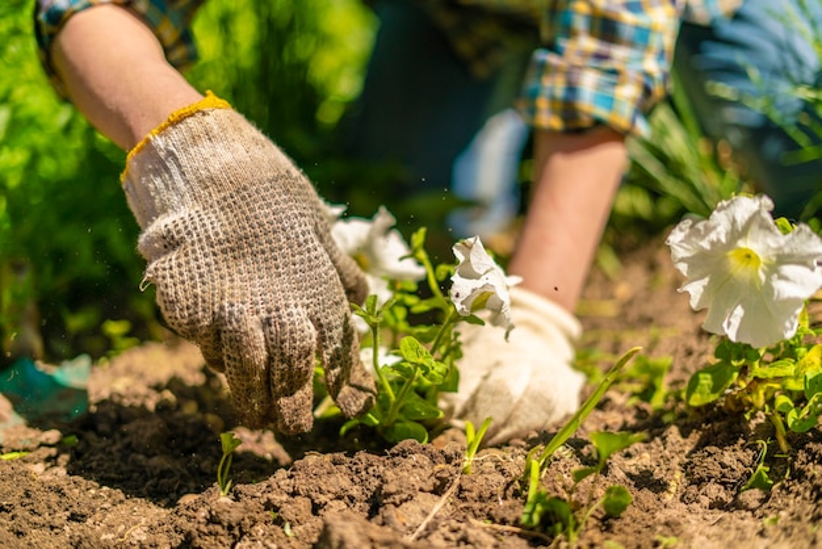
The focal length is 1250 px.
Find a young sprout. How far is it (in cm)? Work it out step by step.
Pixel: (226, 461)
Endpoints: (222, 497), (230, 432)
Span in the image = √((230 − 222)² + (497 − 432)²) = 65 px
True span ≈ 3.4 cm
Distance from the camera = focal length × true span / span in the image = 1250 × 3.4 / 65 = 65.4 cm
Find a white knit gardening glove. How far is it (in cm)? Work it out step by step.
Pixel: (247, 265)
Endpoints: (171, 116), (347, 415)
Span in the image = √((347 − 171)² + (415 − 116)²) = 347 px
True span ≈ 18.0 cm
Distance from the camera = focal length × true span / span in the image = 1250 × 18.0 / 347 = 64.8 cm
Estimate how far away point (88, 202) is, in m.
0.872
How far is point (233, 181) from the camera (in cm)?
64.8
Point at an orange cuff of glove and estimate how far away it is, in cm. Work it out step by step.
Pixel: (177, 117)
Endpoints: (121, 177), (218, 97)
Span in the image = √((218 − 121)² + (177 − 97)²) = 126 px
True span ≈ 6.7 cm
Distance from the camera = focal length × true span / span in the image = 1250 × 6.7 / 126 = 66.5 cm
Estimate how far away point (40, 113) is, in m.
0.827
